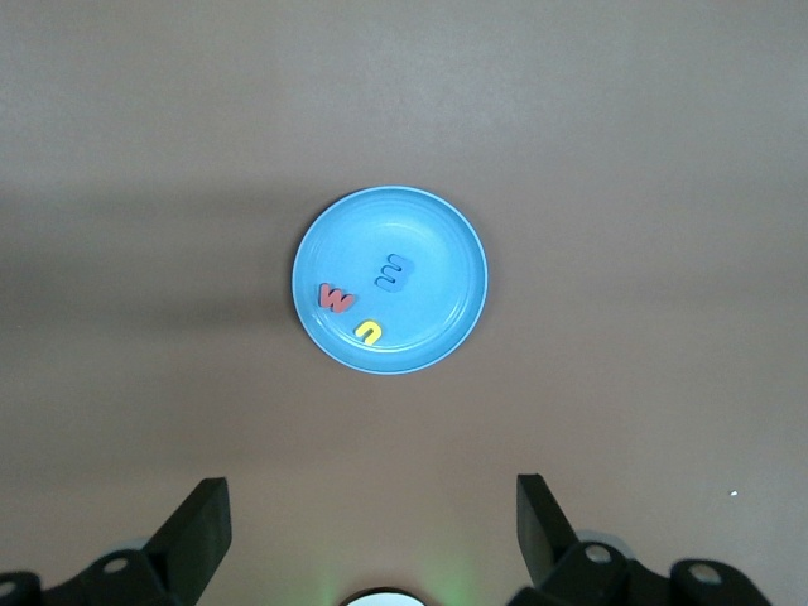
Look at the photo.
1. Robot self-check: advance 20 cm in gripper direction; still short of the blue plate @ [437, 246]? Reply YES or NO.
YES
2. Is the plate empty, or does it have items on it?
It has items on it.
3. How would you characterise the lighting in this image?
The lighting is soft and somewhat dim, with faint shadows across the surface.
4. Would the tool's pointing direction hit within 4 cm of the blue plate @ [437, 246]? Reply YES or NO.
NO
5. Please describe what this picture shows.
A round blue plate holding three small letter-shaped pieces in red, blue and yellow rests on a plain greyish-brown surface, with black gripper parts visible along the bottom edge.
